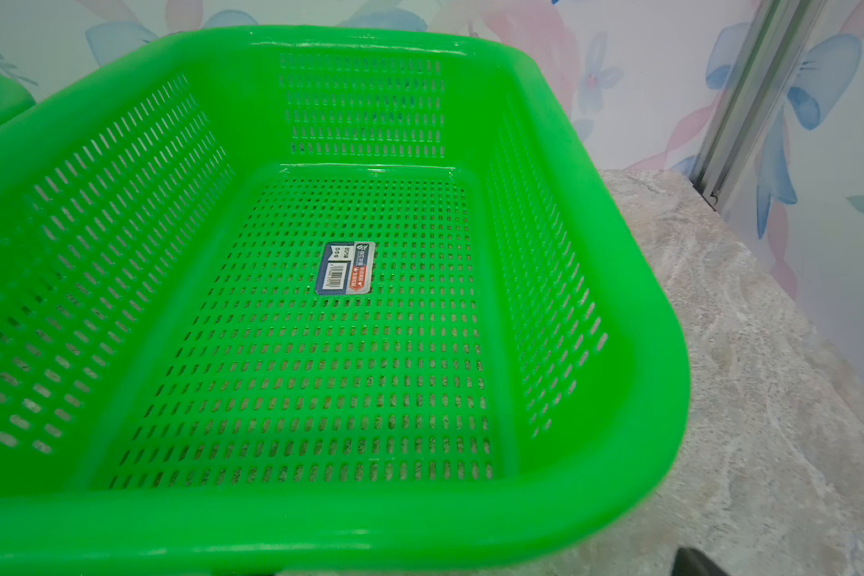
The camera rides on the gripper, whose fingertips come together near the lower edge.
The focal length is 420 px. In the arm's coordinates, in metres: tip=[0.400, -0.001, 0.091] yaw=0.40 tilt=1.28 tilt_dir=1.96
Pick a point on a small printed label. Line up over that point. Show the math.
Small printed label: pixel (346, 261)
Where the gripper would land: (481, 569)
Offset right in the picture ~ -0.093 m
Offset up in the picture ~ 0.213 m
Picture right, in the arm's axes = (cos(yaw), sin(yaw)) = (cos(0.40), sin(0.40)) = (0.921, 0.389)
Picture up, in the arm's axes = (-sin(yaw), cos(yaw)) = (-0.389, 0.921)
Move = offset right * picture right + offset up * picture up = -0.093 * (0.921, 0.389) + 0.213 * (-0.389, 0.921) = (-0.169, 0.160) m
Goal = tip + move = (0.400, -0.001) + (-0.169, 0.160) = (0.231, 0.159) m
Length of the move = sqrt((-0.169)**2 + 0.160**2) = 0.233 m
Lined up to begin with (within 0.02 m)? 0.233 >= 0.02, so no
